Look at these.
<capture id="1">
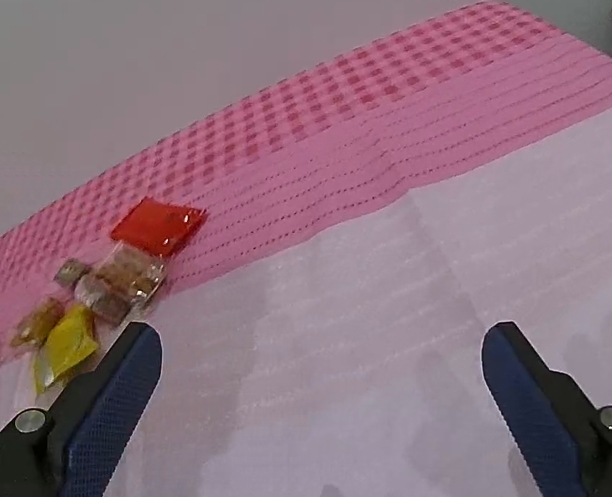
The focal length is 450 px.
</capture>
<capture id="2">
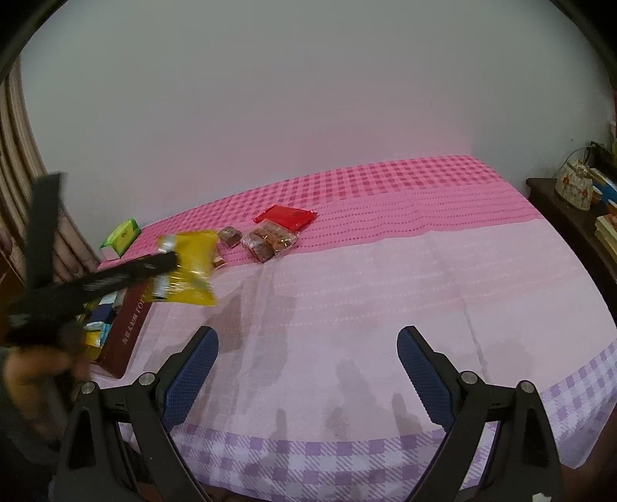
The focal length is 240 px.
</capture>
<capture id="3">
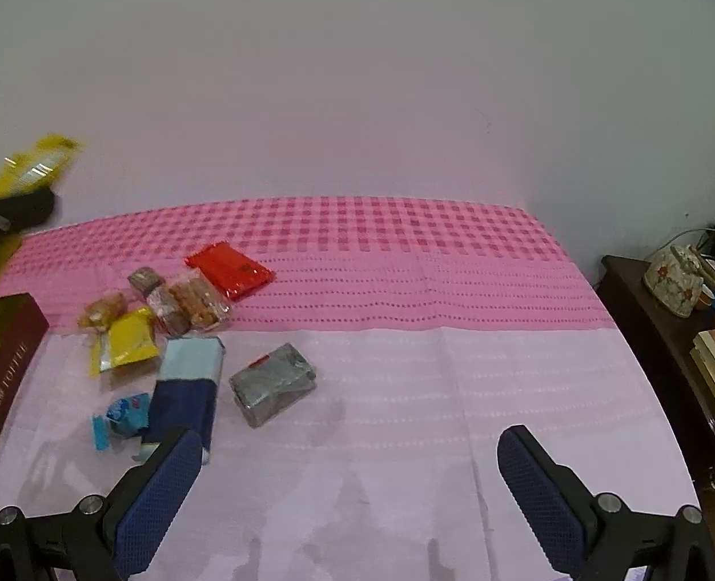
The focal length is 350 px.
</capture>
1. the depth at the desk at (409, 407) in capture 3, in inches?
10.4
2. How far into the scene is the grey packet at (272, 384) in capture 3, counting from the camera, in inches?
9.6
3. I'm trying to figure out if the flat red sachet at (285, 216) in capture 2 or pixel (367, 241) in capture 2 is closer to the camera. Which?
pixel (367, 241) in capture 2
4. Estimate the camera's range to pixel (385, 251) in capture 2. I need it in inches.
11.6
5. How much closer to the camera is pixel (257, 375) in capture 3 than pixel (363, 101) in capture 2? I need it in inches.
6.7
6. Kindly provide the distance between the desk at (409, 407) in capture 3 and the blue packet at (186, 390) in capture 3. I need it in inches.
7.1
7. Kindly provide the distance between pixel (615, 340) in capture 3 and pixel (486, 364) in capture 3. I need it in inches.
7.5
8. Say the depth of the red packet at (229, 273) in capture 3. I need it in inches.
14.7
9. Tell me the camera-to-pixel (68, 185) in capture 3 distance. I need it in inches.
18.7
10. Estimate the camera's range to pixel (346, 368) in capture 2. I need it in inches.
7.9
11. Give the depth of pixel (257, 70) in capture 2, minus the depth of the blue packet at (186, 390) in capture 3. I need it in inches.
5.4
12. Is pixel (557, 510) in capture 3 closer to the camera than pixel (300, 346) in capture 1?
Yes.
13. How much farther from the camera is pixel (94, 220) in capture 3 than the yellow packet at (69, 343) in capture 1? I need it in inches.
7.7
